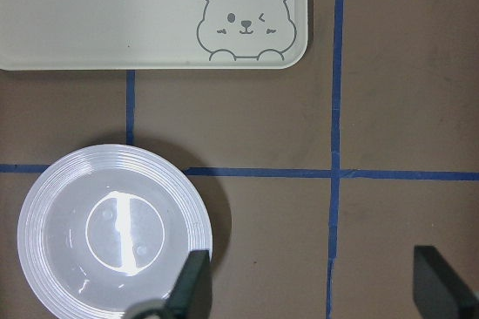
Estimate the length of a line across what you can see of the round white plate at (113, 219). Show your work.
Real size ≈ 22.0 cm
Edges: (25, 275), (192, 184)
Size in the image = √((192 - 25)² + (275 - 184)²) = 190 px
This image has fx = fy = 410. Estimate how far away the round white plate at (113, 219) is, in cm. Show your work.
Depth = focal length · real size / size in the image = 410 · 22.0 / 190 = 47.5 cm
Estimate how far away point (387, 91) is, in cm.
47.6
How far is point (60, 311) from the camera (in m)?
0.461
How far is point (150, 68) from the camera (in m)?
0.475
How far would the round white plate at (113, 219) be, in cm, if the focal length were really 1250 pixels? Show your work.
Depth = focal length · real size / size in the image = 1250 · 22.0 / 190 = 144.7 cm
